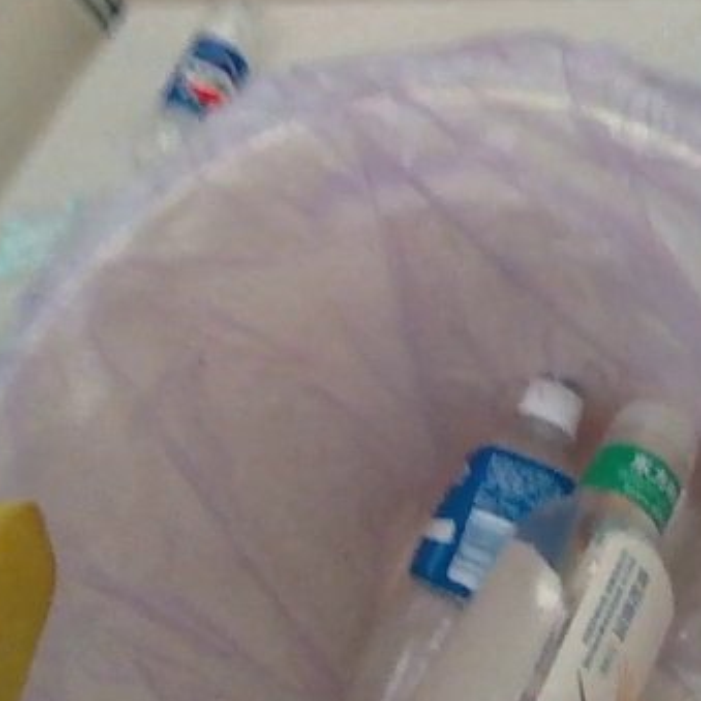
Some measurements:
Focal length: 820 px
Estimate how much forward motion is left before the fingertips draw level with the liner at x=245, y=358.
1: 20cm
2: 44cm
1

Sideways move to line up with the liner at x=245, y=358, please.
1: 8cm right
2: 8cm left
2

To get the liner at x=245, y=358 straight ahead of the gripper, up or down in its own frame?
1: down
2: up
1

